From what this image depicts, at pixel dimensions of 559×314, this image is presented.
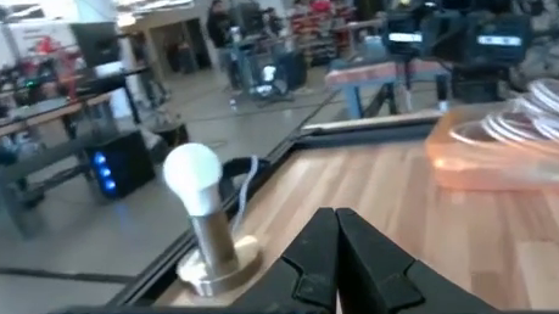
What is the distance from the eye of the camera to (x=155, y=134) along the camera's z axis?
14.554ft

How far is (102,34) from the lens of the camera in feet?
13.941

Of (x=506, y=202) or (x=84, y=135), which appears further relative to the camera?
(x=84, y=135)

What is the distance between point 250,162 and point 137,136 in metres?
3.321

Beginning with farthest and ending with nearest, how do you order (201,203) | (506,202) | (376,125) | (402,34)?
1. (376,125)
2. (402,34)
3. (506,202)
4. (201,203)

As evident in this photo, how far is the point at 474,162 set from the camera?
0.482 m

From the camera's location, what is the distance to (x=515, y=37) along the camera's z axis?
0.471 m

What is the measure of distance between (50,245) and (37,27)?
2337 mm

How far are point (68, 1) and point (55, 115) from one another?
1.996 m

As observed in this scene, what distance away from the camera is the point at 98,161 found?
3494 millimetres

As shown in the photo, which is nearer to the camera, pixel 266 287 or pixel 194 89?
pixel 266 287

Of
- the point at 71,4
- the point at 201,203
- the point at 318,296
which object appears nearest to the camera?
the point at 318,296

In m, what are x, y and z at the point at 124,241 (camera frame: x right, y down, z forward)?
(-1.058, 0.583, 2.754)

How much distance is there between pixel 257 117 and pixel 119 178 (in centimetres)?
209.0

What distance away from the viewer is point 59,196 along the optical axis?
398.2 cm

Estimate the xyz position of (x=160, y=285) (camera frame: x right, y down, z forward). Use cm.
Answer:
(-13.3, 14.4, 44.7)

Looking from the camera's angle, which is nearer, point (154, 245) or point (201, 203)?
point (201, 203)

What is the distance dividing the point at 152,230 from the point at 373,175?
2.486 meters

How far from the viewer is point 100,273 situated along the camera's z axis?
240.1 centimetres

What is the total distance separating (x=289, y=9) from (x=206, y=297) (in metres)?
5.242

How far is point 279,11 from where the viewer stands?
5259 mm

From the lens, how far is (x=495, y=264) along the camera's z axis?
1.170 feet

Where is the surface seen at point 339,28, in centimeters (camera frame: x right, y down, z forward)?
(78.0, -166.7, 511.7)
